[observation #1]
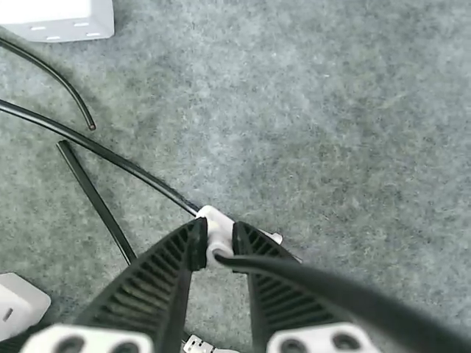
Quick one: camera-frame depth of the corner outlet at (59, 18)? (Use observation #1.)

0.157 m

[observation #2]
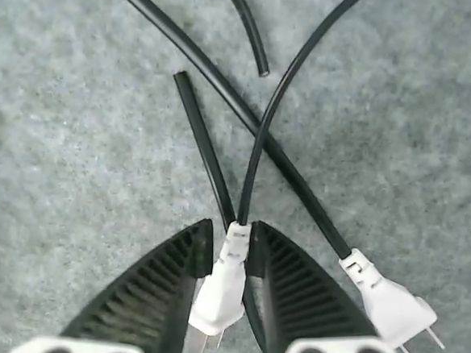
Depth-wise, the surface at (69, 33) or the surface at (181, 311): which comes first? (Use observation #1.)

The surface at (181, 311)

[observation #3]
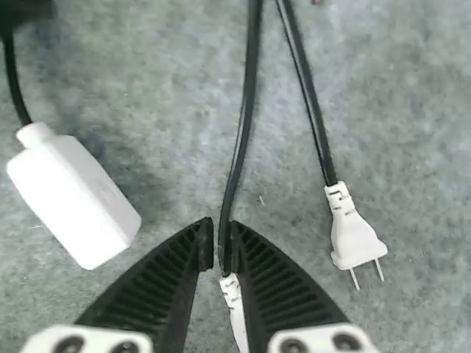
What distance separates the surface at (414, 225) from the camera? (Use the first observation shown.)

0.183 m

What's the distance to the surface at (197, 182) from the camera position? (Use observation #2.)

0.146 m

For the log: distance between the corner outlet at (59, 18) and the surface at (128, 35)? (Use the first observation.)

0.036 m

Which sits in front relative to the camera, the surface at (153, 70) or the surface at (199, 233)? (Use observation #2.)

The surface at (199, 233)

